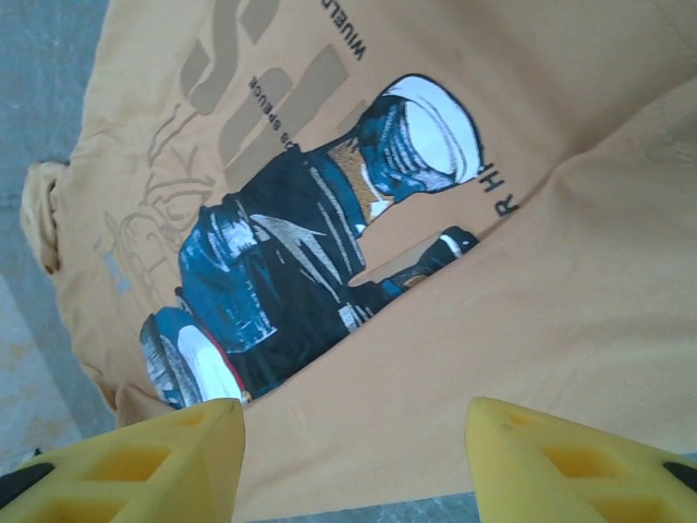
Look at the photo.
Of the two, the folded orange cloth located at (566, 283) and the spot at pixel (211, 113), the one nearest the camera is the folded orange cloth located at (566, 283).
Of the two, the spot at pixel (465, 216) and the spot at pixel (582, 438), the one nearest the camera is the spot at pixel (582, 438).
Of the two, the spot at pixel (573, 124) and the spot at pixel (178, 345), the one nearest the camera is the spot at pixel (573, 124).
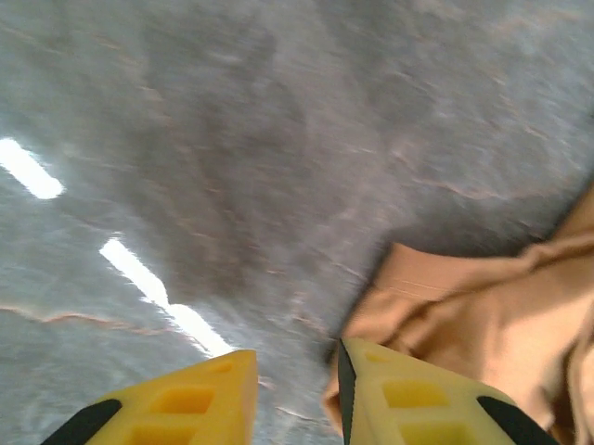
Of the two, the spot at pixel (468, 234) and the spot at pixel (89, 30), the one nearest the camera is the spot at pixel (89, 30).
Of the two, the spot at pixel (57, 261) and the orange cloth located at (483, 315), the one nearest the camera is the spot at pixel (57, 261).
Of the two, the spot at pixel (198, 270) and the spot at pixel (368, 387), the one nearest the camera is the spot at pixel (368, 387).
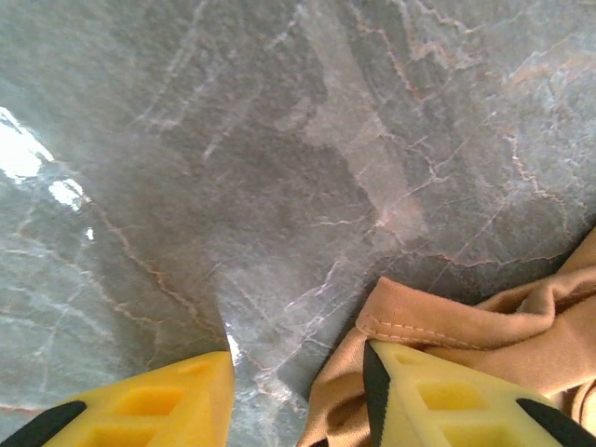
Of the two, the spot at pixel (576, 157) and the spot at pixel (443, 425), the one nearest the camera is the spot at pixel (443, 425).
